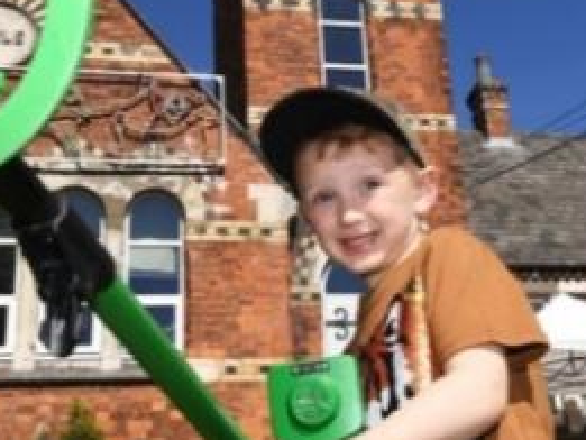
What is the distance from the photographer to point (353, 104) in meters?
2.04

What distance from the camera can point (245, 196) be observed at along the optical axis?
12179mm

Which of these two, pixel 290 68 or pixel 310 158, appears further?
pixel 290 68

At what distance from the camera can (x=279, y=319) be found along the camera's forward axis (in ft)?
38.6

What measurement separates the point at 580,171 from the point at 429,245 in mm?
17431

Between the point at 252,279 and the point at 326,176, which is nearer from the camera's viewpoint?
the point at 326,176

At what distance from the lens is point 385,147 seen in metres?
2.08

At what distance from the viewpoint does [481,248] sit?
6.29ft

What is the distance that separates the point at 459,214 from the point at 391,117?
11338 millimetres

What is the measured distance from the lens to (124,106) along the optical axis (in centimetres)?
1221

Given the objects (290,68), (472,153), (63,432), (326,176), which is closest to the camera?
(326,176)

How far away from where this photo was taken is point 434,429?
4.98ft

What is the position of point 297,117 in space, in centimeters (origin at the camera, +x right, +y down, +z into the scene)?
(1, -25, 212)

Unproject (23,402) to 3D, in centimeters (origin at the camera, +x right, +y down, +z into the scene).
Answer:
(-328, 222, 1076)

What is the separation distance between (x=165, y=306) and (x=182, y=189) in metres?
1.61

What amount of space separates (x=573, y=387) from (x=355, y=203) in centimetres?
1149

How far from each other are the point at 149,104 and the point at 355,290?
399 centimetres

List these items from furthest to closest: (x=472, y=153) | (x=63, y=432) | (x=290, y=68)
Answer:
1. (x=472, y=153)
2. (x=290, y=68)
3. (x=63, y=432)

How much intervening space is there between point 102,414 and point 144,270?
2.00m

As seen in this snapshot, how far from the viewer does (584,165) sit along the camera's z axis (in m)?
18.7

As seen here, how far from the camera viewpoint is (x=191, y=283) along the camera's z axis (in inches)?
458

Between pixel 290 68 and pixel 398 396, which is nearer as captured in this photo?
pixel 398 396

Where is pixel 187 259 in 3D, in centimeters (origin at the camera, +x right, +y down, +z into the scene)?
(-142, 52, 1180)
